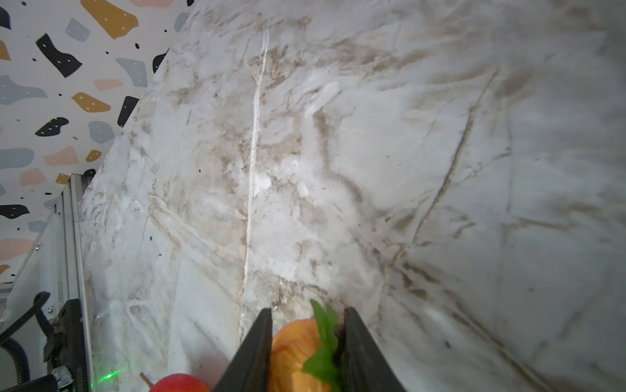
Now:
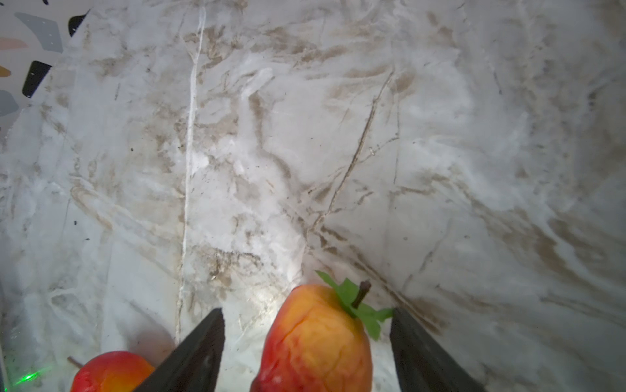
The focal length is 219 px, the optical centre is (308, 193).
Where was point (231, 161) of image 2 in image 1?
[294, 183]
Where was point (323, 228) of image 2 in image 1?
[406, 265]
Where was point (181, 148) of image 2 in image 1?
[244, 169]
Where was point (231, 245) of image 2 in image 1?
[295, 274]
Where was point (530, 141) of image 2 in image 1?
out of view
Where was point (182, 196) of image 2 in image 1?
[244, 218]
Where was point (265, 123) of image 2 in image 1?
[331, 142]
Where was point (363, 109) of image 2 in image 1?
[456, 120]
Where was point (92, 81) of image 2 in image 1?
[168, 109]
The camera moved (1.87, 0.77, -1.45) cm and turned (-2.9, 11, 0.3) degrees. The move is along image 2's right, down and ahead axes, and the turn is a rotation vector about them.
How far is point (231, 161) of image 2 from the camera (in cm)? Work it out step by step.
In image 1: (294, 183)
Lens distortion: small
Corrected for the turn = (294, 183) rotated by (2.9, -11, -0.3) degrees = (250, 172)
Disparity in x = 250 − 231 = 19 px
Pixels from centre = 250 − 308 = -58 px
Depth = (focal length × move right − pixels from centre × move ahead) / disparity = (219 × 1.87 − (-58) × (-1.45)) / 19 = (409.53 − 84.1) / 19 = 325.43 / 19 = 17.1 cm
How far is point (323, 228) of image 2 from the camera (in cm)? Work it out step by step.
In image 1: (406, 265)
Lens distortion: small
Corrected for the turn = (406, 265) rotated by (2.9, -11, -0.3) degrees = (358, 248)
Disparity in x = 358 − 323 = 35 px
Pixels from centre = 358 − 308 = 50 px
Depth = (focal length × move right − pixels from centre × move ahead) / disparity = (219 × 1.87 − 50 × (-1.45)) / 35 = (409.53 − (-72.5)) / 35 = 482.03 / 35 = 13.8 cm
